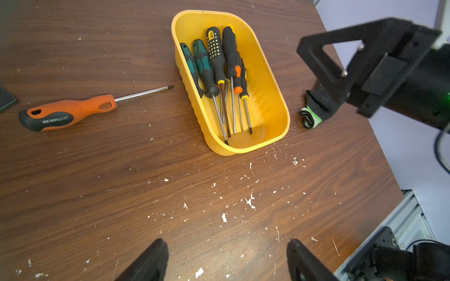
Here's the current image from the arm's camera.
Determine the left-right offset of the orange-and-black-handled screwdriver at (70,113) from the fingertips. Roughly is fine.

From here, 202 mm left.

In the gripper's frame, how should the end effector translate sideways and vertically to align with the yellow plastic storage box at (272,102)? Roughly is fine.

It's 96 mm right and 27 mm up.

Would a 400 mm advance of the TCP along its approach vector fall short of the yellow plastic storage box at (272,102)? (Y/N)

N

